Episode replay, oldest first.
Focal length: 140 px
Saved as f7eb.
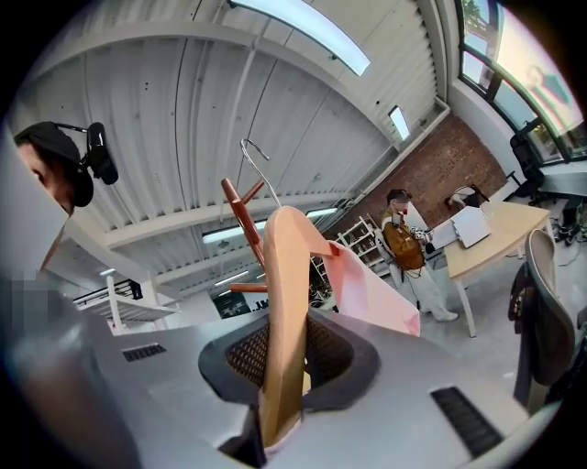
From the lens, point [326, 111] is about 4.5 feet away.
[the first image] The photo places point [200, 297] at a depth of 13.9 feet.
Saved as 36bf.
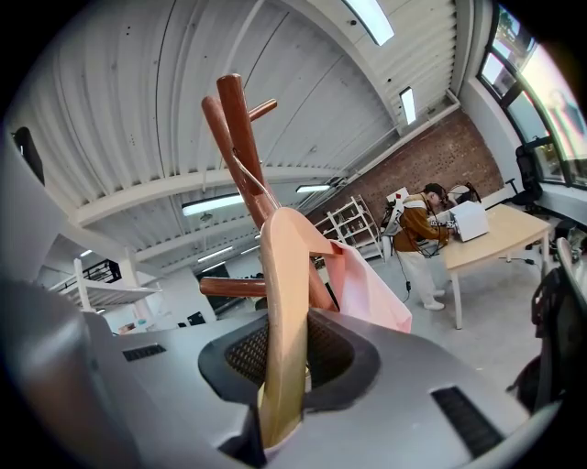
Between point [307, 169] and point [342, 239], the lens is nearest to point [307, 169].
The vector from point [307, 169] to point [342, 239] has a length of 8.2 feet.
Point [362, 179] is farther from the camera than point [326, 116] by 7.0 feet.
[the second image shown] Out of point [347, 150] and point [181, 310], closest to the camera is point [347, 150].
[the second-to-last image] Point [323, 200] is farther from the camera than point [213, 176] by 6.0 feet.
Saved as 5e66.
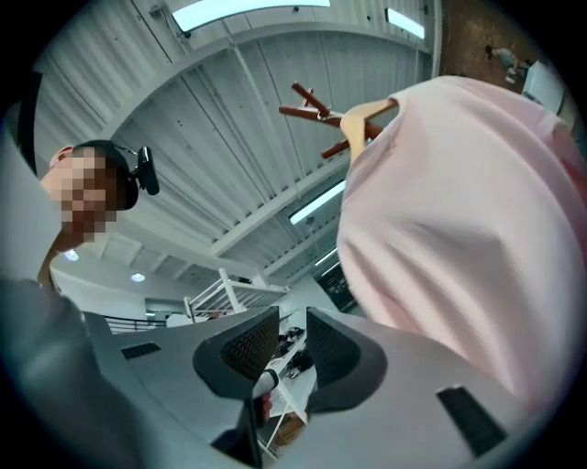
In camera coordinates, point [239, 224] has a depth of 6.9 feet.
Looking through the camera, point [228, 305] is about 5.1 feet away.
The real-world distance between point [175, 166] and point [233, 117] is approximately 2.5 feet.
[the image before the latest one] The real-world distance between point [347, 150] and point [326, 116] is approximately 4.6 feet.
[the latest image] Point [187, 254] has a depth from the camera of 5.4 feet.
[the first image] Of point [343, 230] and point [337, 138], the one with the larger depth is point [343, 230].
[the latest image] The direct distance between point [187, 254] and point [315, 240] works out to 9.7 feet.
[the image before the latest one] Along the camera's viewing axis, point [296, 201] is 14.4 feet out.
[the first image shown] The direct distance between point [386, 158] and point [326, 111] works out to 9.3 feet.
